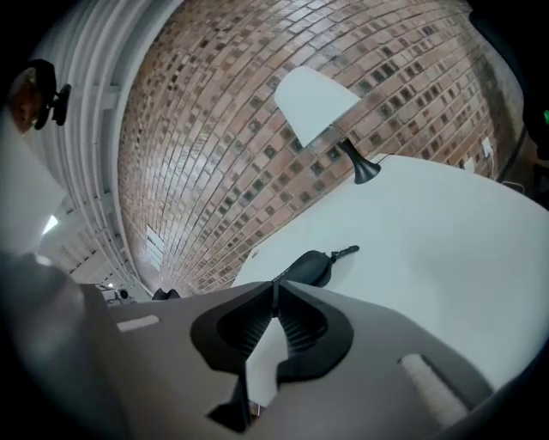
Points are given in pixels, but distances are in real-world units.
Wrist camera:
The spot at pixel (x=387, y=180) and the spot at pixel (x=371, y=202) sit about 3.1 inches from each other.
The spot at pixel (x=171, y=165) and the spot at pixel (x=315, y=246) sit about 35.4 inches from each other.
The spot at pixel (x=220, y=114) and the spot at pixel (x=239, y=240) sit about 26.2 inches from each other.
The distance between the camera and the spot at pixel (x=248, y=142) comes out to 19.5 inches.
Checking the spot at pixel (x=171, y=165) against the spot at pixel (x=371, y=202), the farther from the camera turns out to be the spot at pixel (x=171, y=165).
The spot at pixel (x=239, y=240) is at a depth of 30.2 inches.
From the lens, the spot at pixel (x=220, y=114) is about 18.0 inches away.
